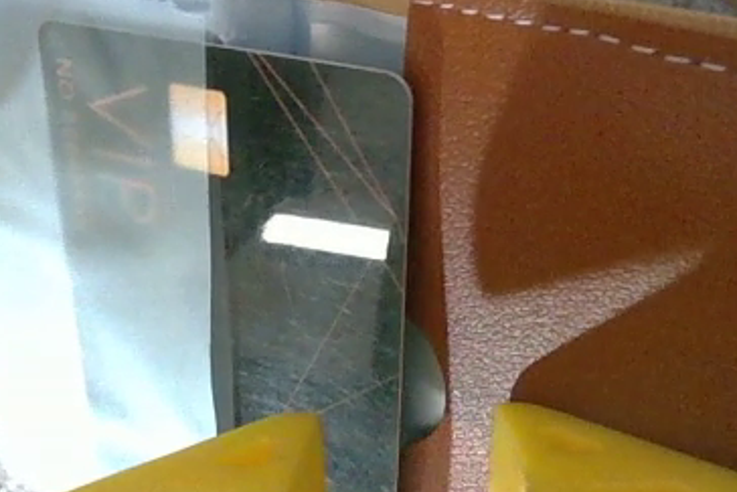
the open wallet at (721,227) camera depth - 7cm
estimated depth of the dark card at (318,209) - 9cm
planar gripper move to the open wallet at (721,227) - 3cm to the right, then 3cm up
